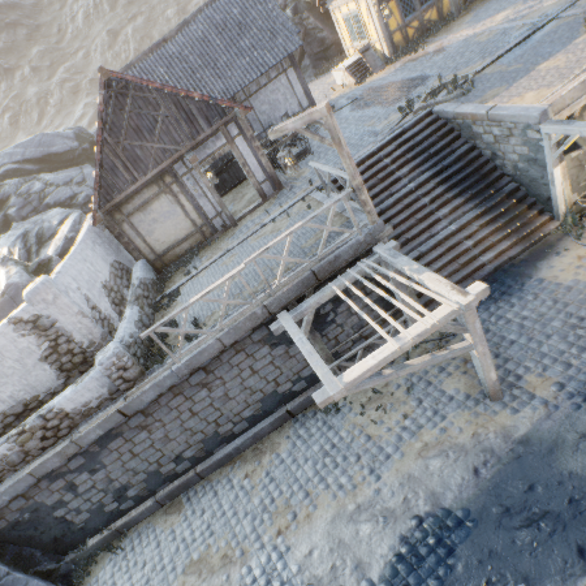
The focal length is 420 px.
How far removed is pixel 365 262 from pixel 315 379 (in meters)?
3.64

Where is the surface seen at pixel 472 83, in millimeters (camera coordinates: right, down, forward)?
(5354, -6221, 13729)

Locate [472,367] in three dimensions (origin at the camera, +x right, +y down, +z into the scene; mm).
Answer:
(4227, 1828, 10081)

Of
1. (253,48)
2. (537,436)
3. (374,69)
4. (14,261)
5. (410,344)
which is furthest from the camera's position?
(374,69)

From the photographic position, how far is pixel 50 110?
6826 cm

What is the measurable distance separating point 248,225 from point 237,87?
23.0ft

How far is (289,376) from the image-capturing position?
11.3 m

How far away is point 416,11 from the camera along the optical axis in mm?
20589

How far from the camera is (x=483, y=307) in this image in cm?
1134

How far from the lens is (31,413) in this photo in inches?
419

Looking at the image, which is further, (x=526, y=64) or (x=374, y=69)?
(x=374, y=69)

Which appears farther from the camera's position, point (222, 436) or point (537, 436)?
point (222, 436)

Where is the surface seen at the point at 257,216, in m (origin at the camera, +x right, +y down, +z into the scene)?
(-1.31, -2.62, 15.03)

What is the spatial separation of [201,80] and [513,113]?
1248 centimetres

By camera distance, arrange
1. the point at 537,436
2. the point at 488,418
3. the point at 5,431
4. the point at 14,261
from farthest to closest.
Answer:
the point at 14,261, the point at 5,431, the point at 488,418, the point at 537,436

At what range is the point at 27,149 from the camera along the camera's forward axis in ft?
97.9

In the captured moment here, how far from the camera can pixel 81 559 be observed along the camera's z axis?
10808mm

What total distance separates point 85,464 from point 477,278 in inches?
468

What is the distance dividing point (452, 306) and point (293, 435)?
573 centimetres

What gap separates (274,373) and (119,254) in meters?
7.32

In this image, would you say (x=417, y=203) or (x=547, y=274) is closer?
(x=547, y=274)

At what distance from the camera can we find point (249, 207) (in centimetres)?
1570

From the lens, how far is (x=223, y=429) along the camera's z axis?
1120 centimetres
